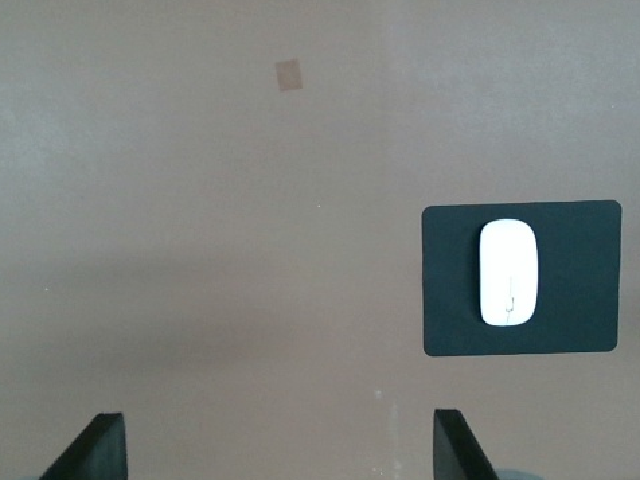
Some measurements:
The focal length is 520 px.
<question>Along the approach direction, how far is the white mouse past the fingertips? Tell me briefly.</question>
<answer>About 37.3 centimeters.</answer>
<question>can u tell if the white mouse is left or right of gripper
Tell me briefly.</question>
<answer>Hmm, right.</answer>
